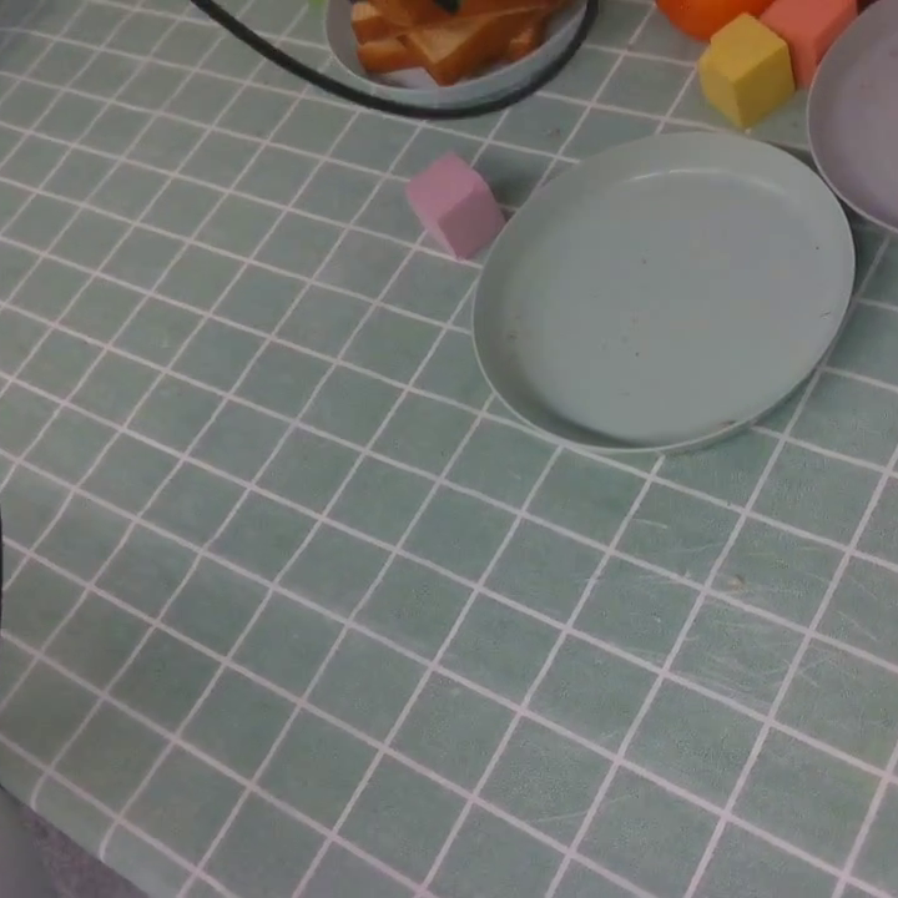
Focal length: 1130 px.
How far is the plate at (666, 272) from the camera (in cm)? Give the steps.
Physical size ≈ 18.9 cm
Edge pixels: (475, 296), (851, 288)
Size in pixels = √((851 - 475)² + (296 - 288)²) = 376 px
Distance from the camera = focal length · physical size / size in pixels = 1130 · 18.9 / 376 = 56.8 cm
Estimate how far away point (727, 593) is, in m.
0.482
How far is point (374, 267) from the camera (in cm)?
63.7
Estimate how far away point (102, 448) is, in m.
0.627
